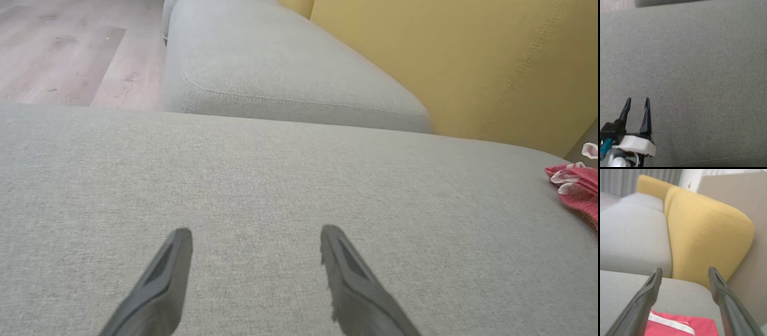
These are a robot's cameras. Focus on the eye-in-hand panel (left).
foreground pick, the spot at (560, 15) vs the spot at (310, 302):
The spot at (310, 302)
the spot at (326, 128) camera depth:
44.5 centimetres
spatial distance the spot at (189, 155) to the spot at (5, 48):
171.3 centimetres
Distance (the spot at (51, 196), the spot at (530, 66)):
78.6 centimetres
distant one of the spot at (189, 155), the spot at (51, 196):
The spot at (189, 155)
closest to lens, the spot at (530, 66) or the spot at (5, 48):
The spot at (530, 66)
